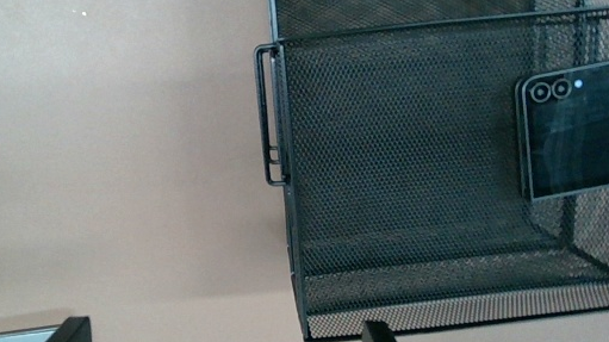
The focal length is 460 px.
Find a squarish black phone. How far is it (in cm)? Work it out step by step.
Location: (579, 129)
Endpoints: (574, 68), (585, 190)
Size in the image = sqrt((585 - 574)**2 + (190 - 68)**2) = 122 px
True size ~ 8.1 cm
Depth = focal length * true size / size in the image = 460 * 8.1 / 122 = 30.5 cm
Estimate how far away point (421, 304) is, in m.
0.327
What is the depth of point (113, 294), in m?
0.458
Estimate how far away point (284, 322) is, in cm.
47.2
